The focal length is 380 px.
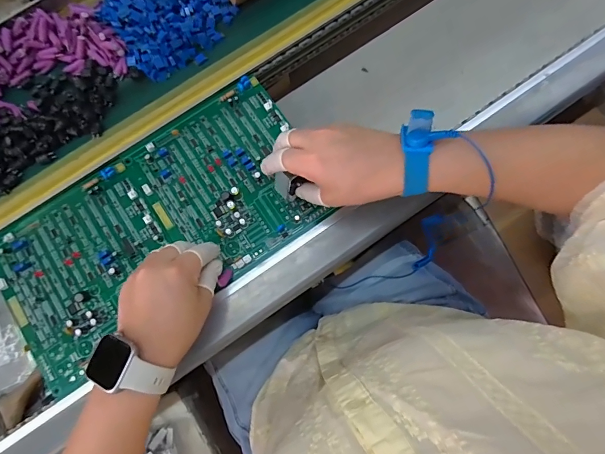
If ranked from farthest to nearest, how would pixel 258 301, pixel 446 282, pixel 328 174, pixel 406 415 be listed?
1. pixel 446 282
2. pixel 258 301
3. pixel 328 174
4. pixel 406 415

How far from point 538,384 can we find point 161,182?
37.3 cm

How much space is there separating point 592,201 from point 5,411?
62.1 centimetres

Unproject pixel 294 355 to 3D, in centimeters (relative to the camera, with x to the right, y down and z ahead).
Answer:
(-1.2, 16.4, 48.2)

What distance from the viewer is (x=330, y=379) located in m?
0.342

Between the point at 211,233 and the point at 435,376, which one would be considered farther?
the point at 211,233

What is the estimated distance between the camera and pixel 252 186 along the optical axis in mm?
411

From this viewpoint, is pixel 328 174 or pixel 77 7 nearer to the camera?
pixel 328 174

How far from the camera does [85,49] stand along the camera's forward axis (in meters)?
0.420

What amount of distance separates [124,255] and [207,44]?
253mm

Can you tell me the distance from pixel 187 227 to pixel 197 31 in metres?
0.224

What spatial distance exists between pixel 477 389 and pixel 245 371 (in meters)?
0.336

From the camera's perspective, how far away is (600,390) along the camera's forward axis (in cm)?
22.5

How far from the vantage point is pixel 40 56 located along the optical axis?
41.7cm

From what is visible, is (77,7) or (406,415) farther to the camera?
(77,7)

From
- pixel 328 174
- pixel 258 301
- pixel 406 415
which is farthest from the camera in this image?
pixel 258 301

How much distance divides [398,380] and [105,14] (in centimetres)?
48.0

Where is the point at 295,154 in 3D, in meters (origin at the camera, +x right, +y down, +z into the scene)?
(-0.006, -0.063, 0.331)

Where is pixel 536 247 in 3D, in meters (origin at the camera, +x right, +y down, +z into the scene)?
(0.334, 0.029, 0.568)

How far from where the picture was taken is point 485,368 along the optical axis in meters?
0.269

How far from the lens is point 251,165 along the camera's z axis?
409 millimetres

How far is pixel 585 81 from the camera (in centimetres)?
42.3

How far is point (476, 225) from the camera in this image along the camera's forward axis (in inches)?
25.71
